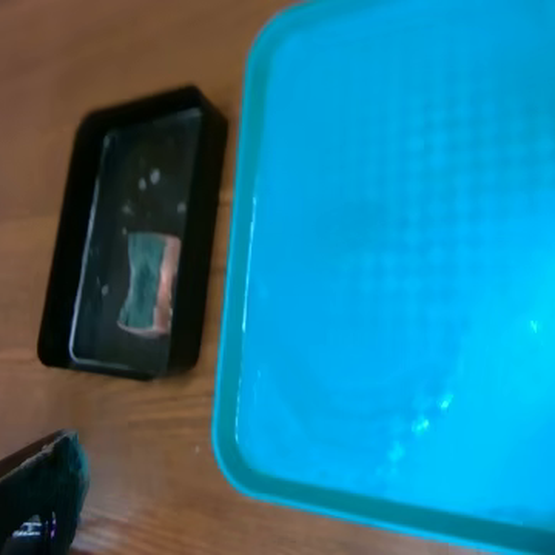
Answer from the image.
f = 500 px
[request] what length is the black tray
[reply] Approx. 0.273 m.
